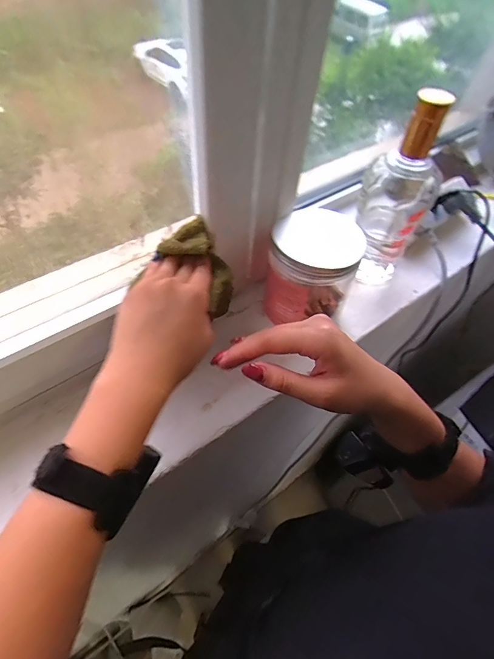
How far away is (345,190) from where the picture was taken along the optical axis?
19.39 inches

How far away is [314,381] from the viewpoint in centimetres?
26.3

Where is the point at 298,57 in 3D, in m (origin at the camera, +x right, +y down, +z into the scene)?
(0.038, -0.202, 0.269)

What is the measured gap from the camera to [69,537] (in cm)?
20.6

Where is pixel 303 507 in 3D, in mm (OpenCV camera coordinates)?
(174, 553, 1126)

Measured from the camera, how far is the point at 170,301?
28.0cm

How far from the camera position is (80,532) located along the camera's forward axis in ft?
0.689

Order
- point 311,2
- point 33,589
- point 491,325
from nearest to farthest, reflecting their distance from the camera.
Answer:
point 33,589, point 311,2, point 491,325

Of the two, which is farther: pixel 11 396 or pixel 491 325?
pixel 491 325

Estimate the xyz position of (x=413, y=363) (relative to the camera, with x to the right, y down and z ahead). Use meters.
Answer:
(0.468, 0.096, 1.017)

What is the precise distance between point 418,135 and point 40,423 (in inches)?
18.64

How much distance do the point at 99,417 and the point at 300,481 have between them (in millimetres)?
1017

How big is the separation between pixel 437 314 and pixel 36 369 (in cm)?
58.9

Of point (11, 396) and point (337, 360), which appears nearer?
point (337, 360)

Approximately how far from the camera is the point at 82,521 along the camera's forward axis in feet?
0.697

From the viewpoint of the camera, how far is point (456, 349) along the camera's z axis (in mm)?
924

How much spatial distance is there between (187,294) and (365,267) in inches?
11.96

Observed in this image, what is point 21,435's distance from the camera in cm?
35.5

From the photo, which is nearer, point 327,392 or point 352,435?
point 327,392

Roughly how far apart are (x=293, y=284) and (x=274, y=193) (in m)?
0.091

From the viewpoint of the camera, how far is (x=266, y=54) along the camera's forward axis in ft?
0.802

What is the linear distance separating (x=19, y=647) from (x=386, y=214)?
1.702 feet

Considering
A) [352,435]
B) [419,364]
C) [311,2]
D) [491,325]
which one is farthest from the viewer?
[419,364]
